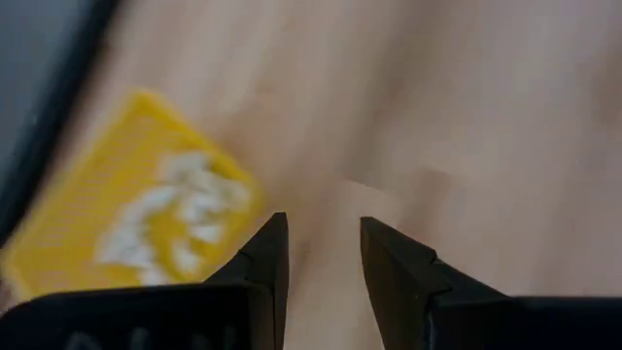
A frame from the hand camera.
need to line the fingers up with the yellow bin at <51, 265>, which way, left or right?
left
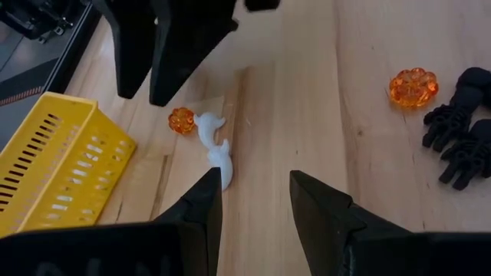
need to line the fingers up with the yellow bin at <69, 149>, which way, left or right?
left
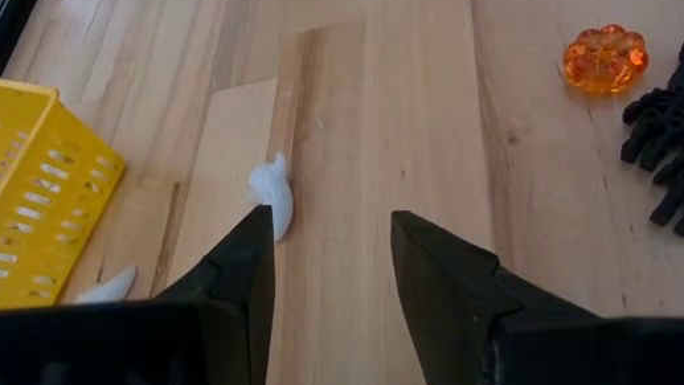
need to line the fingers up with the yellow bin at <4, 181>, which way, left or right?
left
